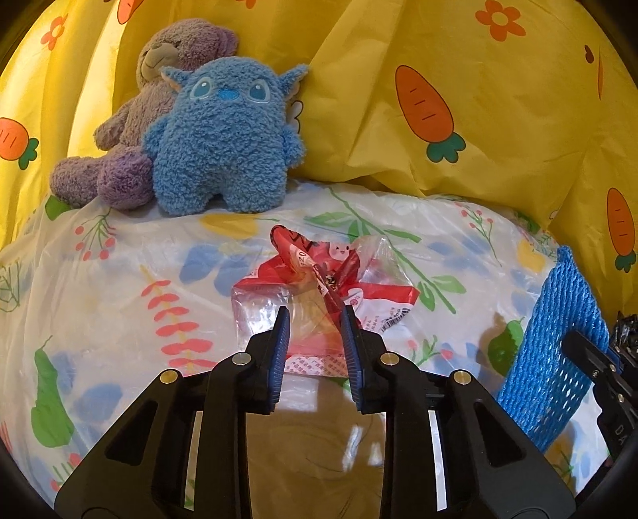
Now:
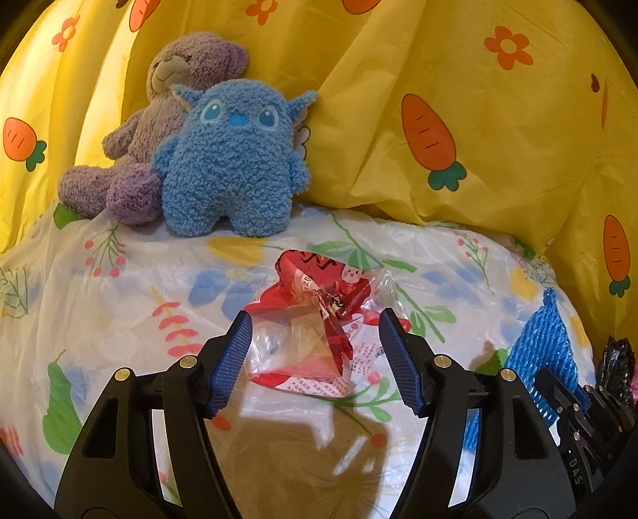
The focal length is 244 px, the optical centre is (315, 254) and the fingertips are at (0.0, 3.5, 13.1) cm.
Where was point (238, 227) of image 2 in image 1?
[232, 203]
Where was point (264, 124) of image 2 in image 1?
[255, 98]
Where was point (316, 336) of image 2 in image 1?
[320, 313]
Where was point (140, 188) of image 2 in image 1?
[130, 168]
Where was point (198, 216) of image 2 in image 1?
[190, 193]
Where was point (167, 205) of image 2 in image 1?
[158, 184]
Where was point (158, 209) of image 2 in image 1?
[150, 191]
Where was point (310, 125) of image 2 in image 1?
[302, 98]
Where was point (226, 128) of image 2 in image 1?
[216, 102]
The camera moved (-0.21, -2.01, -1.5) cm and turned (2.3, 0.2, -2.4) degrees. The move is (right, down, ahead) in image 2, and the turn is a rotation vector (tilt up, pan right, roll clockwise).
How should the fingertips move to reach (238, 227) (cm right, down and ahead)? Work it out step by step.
Match in image 1: (232, 203)
Lens distortion: too large to triangulate
Depth ≈ 29.2 cm
Right of the camera ≈ -9.6 cm
Down from the camera ≈ -3.4 cm
From the fingertips = (right, down, depth) - fingertips = (-9.6, -3.4, 29.2) - (0.0, 3.5, 13.1) = (-9.6, -6.9, 16.1) cm
Is that point where the fingertips would close? no
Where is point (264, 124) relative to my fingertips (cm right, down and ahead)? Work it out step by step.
Match in image 1: (255, 98)
Lens distortion: too large to triangulate
Depth ≈ 25.1 cm
Right of the camera ≈ -5.9 cm
Down from the camera ≈ -15.1 cm
From the fingertips = (right, down, depth) - fingertips = (-5.9, -15.1, 25.1) - (0.0, 3.5, 13.1) = (-5.9, -18.6, 12.0) cm
Is that point where the fingertips would close? no
